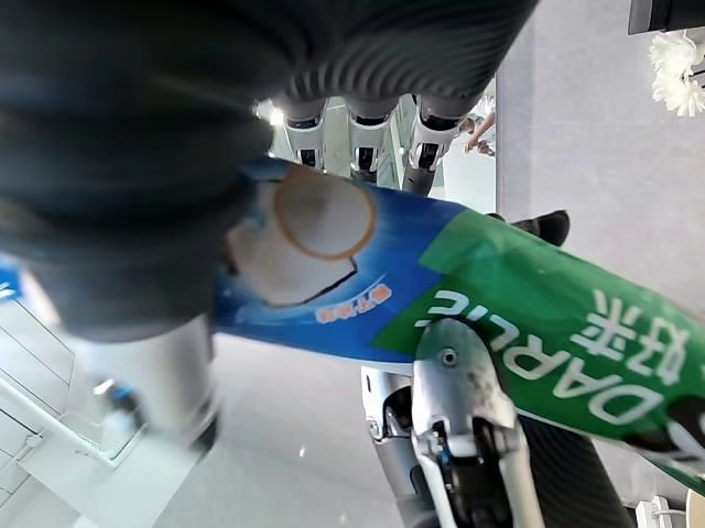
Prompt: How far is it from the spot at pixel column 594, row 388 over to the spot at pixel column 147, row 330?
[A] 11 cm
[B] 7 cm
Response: A

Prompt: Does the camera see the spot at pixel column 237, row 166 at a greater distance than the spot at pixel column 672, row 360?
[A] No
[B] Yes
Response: A

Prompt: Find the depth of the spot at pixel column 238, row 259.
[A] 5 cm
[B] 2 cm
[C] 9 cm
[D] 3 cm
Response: C

